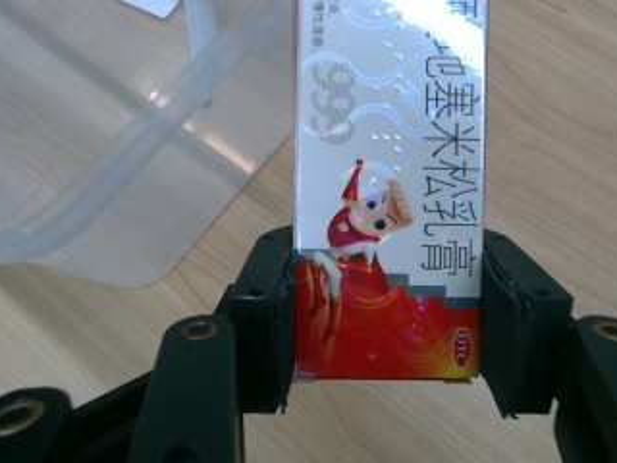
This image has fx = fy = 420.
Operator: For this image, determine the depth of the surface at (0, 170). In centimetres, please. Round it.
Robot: It's 25 cm away.
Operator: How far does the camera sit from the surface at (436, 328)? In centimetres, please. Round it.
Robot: 9 cm or so.
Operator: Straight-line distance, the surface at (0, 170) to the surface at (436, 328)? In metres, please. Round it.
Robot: 0.27 m
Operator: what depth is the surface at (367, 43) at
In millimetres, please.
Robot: It's 89 mm away.
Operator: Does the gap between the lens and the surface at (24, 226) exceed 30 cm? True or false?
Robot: false
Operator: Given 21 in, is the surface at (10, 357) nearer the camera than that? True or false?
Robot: true
